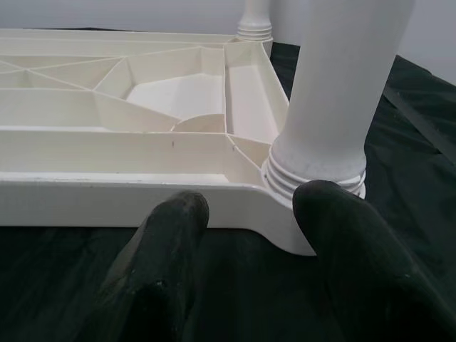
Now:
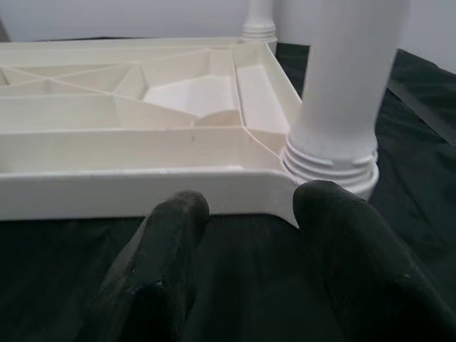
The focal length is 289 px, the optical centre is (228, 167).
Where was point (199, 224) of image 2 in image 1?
on the gripper
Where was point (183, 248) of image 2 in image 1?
on the gripper
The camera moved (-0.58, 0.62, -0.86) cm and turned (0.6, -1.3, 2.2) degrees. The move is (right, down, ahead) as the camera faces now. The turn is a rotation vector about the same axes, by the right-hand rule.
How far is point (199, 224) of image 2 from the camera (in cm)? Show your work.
Match in image 1: it moves with the camera, so can't triangulate
Depth by eye ≈ 8.2 cm
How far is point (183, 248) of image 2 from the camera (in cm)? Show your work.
Match in image 1: it moves with the camera, so can't triangulate
Depth by eye ≈ 6.5 cm
